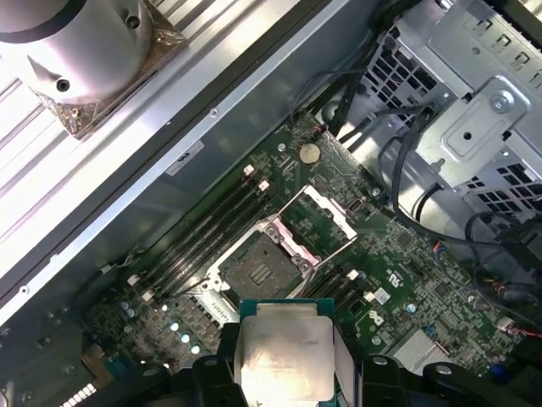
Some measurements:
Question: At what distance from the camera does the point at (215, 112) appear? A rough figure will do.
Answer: 18 centimetres

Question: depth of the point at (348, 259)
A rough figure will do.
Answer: 32 centimetres

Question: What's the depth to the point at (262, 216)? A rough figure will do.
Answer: 32 centimetres

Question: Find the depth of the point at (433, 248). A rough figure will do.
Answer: 32 centimetres

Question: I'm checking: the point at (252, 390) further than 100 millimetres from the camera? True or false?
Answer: True

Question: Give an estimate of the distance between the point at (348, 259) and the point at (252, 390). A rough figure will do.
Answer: 19 centimetres

